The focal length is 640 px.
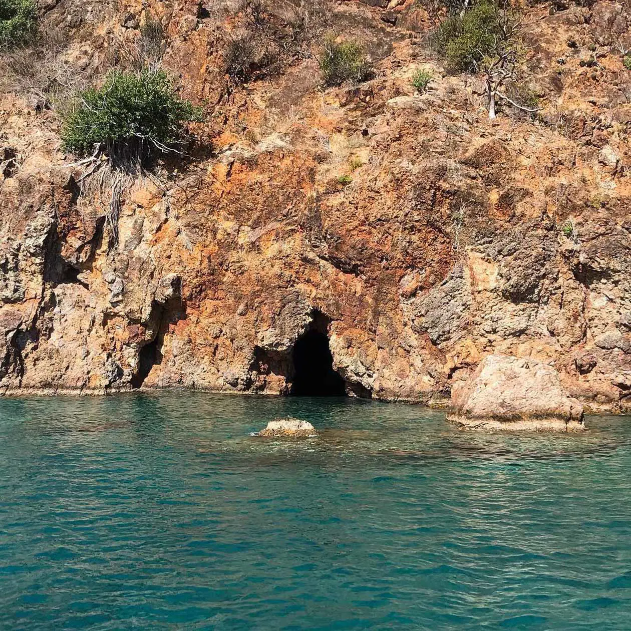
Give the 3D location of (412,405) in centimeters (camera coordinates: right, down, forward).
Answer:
(334, 308, 2183)

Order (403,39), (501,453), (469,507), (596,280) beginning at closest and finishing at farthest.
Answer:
(469,507) → (501,453) → (596,280) → (403,39)

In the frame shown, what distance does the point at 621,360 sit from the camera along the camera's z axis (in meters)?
20.6

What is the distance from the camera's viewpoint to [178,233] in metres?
25.3

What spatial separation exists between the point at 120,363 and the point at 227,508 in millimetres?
15435

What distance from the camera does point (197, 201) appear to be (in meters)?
25.7

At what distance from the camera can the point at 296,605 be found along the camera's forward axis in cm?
728

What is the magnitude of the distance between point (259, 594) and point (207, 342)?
711 inches

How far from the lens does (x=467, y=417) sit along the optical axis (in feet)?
57.3

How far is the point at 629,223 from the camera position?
68.7 feet

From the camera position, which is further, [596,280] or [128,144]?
[128,144]

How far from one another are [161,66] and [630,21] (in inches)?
860

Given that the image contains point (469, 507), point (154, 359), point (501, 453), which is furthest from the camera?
point (154, 359)

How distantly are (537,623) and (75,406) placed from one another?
17.3 metres

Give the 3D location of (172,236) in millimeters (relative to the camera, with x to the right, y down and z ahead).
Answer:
(-5679, -3153, 25297)

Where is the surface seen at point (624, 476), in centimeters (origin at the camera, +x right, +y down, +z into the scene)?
(607, 316, 1249)

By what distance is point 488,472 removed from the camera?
12812 mm

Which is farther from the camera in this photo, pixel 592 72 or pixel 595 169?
pixel 592 72

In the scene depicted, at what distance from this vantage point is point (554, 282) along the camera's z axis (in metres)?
21.5

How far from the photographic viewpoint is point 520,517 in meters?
10.2

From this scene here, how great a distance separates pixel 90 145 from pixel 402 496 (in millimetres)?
21395

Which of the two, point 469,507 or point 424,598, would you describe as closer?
point 424,598

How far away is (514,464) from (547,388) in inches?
175
